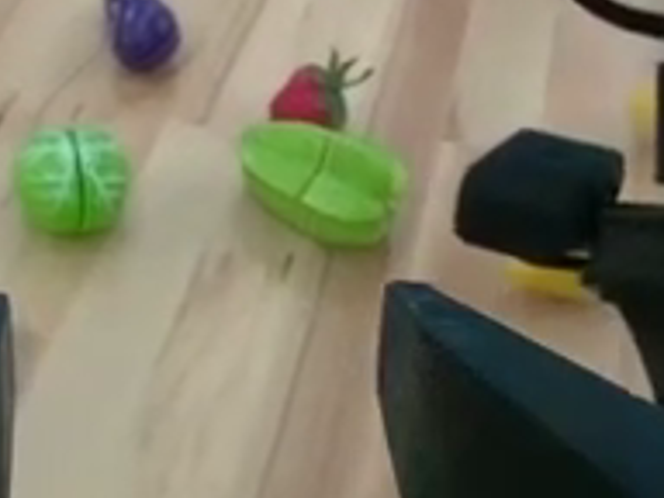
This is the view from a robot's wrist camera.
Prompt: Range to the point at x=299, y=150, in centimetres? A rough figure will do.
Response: ~50 centimetres

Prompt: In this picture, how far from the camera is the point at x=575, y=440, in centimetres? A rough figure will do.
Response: ~8 centimetres

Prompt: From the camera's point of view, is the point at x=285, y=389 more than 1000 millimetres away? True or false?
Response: false

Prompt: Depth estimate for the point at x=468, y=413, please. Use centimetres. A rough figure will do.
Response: ~9 centimetres

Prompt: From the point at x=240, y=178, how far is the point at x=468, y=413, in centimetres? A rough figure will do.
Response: ~45 centimetres

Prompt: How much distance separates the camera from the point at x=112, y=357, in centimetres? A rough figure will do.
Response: ~45 centimetres

